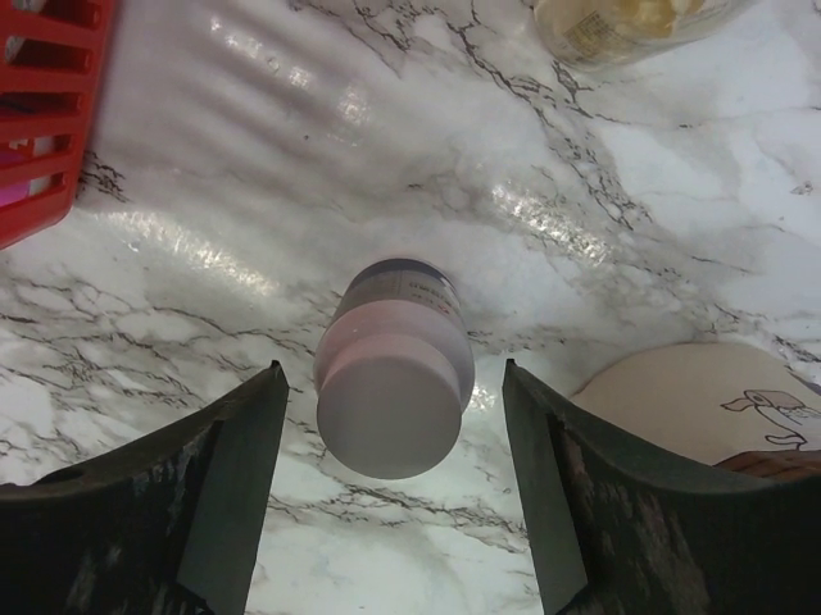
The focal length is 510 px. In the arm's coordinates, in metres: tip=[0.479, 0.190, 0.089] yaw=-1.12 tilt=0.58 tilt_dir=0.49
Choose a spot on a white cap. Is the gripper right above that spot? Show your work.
White cap: at (389, 413)
Spot straight below the gripper: (393, 376)
Offset right in the image ≈ 0.000 m
Offset up in the image ≈ -0.001 m
Image right, in the arm's axes = (cos(yaw), sin(yaw)) = (cos(-1.12), sin(-1.12)) = (0.436, -0.900)
Image up, in the arm's axes = (-sin(yaw), cos(yaw)) = (0.900, 0.436)
Move = offset right · image right + offset up · image up = 0.000 · (0.436, -0.900) + (-0.001) · (0.900, 0.436) = (-0.001, 0.000) m
New position = tip + move = (0.479, 0.190) + (-0.001, 0.000) = (0.478, 0.190) m
Length of the move = √((-0.001)² + 0.000²) = 0.001 m
Lined up (within 0.02 m)? 0.001 < 0.02, so yes
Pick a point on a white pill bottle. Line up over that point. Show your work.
White pill bottle: at (394, 372)
Spot straight below the gripper: (393, 376)
Offset right in the image ≈ 0.002 m
Offset up in the image ≈ 0.010 m
Image right, in the arm's axes = (cos(yaw), sin(yaw)) = (cos(-1.12), sin(-1.12)) = (0.436, -0.900)
Image up, in the arm's axes = (-sin(yaw), cos(yaw)) = (0.900, 0.436)
Move = offset right · image right + offset up · image up = 0.002 · (0.436, -0.900) + 0.010 · (0.900, 0.436) = (0.010, 0.003) m
New position = tip + move = (0.479, 0.190) + (0.010, 0.003) = (0.489, 0.193) m
Length of the move = √(0.010² + 0.003²) = 0.010 m
Lined up to begin with (within 0.02 m)? 0.010 < 0.02, so yes
